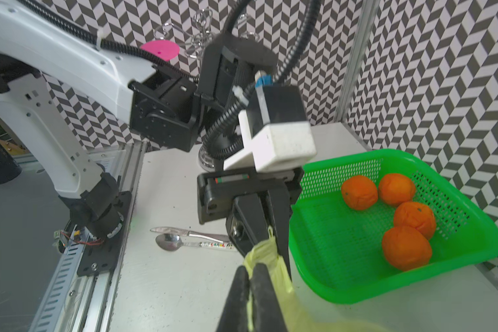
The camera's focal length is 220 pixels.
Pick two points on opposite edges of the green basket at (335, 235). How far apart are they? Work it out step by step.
Real span ≈ 28.1 cm
Edge pixels: (367, 152), (409, 283)
Span in pixels = √((409 - 367)² + (283 - 152)²) = 138 px
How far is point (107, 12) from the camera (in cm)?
54.2
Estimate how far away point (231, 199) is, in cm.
18.3
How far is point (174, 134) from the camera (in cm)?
24.5
